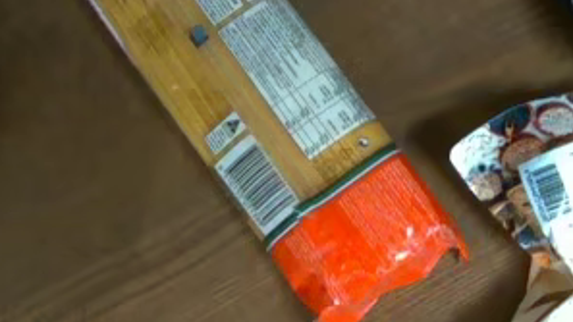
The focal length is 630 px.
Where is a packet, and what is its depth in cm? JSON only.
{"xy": [350, 222], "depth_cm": 29.7}
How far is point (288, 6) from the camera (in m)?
0.321
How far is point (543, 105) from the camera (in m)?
0.292
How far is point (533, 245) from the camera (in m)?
0.299
